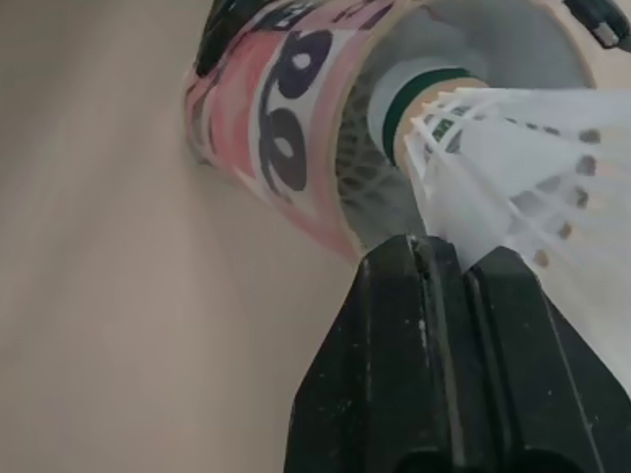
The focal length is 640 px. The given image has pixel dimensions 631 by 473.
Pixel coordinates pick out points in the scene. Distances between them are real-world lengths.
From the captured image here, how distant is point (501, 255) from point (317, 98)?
0.200 feet

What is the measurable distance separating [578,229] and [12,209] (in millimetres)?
176

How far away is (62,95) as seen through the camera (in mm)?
225

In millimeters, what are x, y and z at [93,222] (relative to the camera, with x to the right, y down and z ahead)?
(-74, -5, 223)

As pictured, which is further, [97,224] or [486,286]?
[97,224]

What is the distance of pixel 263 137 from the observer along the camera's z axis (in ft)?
0.497

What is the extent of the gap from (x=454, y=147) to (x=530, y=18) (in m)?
0.046

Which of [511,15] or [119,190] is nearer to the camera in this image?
[511,15]

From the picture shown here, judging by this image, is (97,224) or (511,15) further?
(97,224)

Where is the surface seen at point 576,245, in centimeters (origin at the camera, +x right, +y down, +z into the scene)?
(4.4, 0.2, 10.4)

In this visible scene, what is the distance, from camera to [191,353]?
23.3 cm

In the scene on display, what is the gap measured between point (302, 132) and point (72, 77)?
129mm

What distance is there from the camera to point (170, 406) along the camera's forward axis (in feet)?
0.744

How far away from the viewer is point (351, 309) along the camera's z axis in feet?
0.246

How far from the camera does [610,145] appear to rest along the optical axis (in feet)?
0.334

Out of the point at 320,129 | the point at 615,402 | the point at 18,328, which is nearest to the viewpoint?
the point at 615,402

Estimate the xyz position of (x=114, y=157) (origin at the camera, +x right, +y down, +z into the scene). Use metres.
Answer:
(-0.070, -0.028, 0.231)

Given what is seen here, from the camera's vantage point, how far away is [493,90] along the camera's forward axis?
115 mm

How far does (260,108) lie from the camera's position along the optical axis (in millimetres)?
153

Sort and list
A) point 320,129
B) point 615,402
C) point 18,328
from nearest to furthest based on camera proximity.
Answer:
1. point 615,402
2. point 320,129
3. point 18,328

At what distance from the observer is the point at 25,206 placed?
213mm

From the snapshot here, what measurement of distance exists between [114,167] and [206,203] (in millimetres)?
35

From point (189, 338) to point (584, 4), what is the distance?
0.556ft
